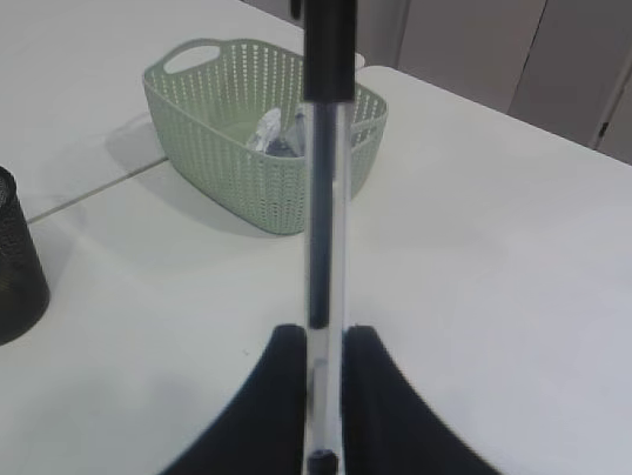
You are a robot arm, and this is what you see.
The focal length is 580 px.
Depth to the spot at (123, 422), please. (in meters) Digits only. 0.370
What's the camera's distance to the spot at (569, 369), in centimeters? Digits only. 42.4
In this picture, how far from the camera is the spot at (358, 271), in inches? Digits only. 19.1
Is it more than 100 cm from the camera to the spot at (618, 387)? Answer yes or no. no
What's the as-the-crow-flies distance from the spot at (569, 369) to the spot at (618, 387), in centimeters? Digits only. 3.3
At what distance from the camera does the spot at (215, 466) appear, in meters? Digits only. 0.072
